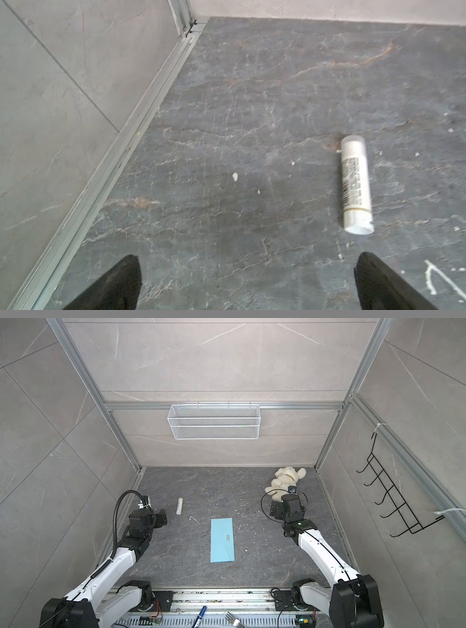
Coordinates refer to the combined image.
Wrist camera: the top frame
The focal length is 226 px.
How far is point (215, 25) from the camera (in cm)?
45.9
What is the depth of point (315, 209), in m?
0.242
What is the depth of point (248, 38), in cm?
42.2
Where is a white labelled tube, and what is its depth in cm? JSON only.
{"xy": [356, 184], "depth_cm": 22.8}
